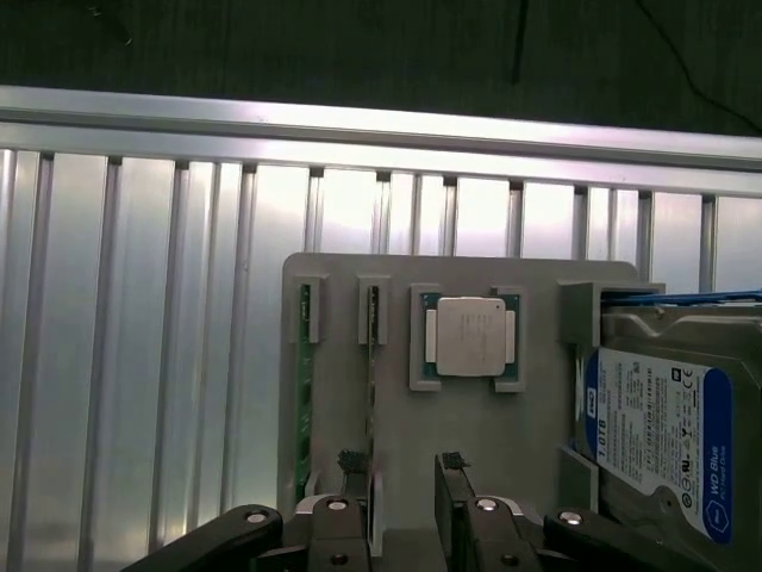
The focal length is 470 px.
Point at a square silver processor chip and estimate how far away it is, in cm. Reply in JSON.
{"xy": [469, 322], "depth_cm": 25.5}
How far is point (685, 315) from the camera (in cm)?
17.6
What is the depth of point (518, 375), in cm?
25.7
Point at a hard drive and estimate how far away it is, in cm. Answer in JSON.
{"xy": [670, 411], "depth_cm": 18.1}
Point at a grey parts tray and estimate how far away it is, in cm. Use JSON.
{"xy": [506, 423], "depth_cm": 26.7}
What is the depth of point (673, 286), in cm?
28.1
